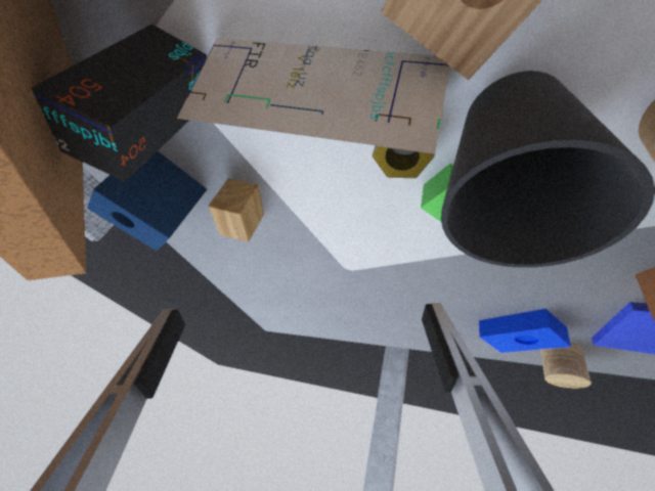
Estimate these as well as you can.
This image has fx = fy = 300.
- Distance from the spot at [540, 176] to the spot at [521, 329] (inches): 9.2 in
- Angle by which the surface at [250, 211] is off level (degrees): 90 degrees
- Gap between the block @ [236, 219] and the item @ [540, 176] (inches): 7.5 in
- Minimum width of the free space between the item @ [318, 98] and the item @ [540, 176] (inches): 0.5 in
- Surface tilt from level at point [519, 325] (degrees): 89 degrees
